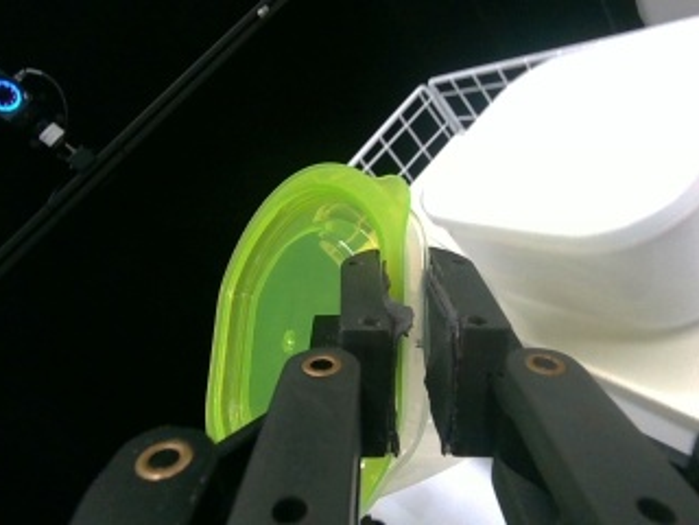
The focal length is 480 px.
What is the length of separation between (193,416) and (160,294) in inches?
13.06

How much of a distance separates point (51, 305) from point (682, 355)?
1146 mm

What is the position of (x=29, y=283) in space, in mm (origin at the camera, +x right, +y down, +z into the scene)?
(-664, 43, 999)

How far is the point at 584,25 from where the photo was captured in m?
1.243

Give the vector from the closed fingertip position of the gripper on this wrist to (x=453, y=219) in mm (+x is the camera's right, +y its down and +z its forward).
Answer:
(34, -25, 94)

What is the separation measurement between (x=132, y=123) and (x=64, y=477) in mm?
822

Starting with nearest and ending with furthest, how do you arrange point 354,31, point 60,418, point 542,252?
point 542,252 → point 60,418 → point 354,31

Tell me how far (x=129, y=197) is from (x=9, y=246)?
0.804 feet

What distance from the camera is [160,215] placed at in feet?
3.586

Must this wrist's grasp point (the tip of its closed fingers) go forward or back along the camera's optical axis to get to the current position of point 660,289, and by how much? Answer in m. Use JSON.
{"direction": "forward", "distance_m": 0.043}

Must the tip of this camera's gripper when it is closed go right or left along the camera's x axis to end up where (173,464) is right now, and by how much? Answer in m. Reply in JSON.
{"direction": "left", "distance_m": 0.033}

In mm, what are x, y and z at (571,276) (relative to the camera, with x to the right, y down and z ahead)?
(84, 5, 177)

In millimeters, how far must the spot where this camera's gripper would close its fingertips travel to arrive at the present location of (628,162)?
103

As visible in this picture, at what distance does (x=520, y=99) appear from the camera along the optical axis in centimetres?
23.5

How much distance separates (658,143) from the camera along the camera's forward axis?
6.11 inches

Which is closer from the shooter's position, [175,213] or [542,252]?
[542,252]

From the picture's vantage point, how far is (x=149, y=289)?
3.656ft

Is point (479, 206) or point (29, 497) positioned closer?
point (479, 206)

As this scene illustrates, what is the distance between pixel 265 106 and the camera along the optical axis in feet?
3.789

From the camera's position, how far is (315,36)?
46.41 inches

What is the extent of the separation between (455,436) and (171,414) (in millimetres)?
1253

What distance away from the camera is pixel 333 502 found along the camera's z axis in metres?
0.049

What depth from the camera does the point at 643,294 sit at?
15.9 cm

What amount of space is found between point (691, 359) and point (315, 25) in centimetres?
120.5

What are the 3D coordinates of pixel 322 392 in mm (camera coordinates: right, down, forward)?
(-4, 18, 66)

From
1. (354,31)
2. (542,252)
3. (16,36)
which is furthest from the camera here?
(354,31)

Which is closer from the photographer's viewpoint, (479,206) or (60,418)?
(479,206)
